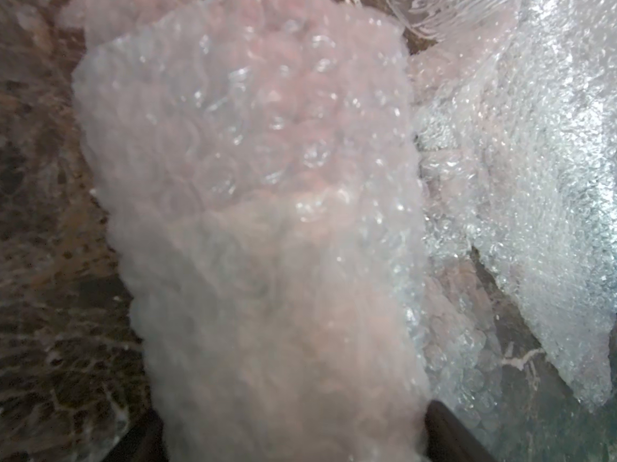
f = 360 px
Tell me the along-axis distance from the gripper's tips to the bubble wrap roll located at x=578, y=170. [inches] A rough figure will do. 8 inches.
Measure the sideways offset of the bubble wrap roll located at x=578, y=170 from the jaws. [inches] A rough figure will do. Right: 9 inches.
